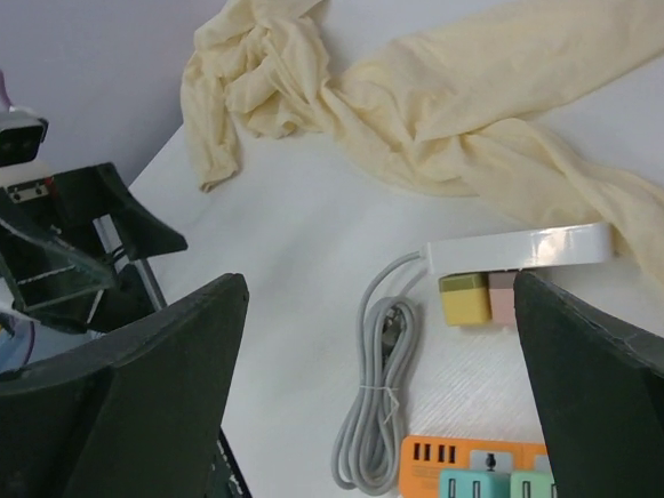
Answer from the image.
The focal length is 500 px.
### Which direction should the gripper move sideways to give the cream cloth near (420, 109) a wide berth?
left

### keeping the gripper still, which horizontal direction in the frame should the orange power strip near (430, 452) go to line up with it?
left

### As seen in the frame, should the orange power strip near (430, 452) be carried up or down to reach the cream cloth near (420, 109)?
up

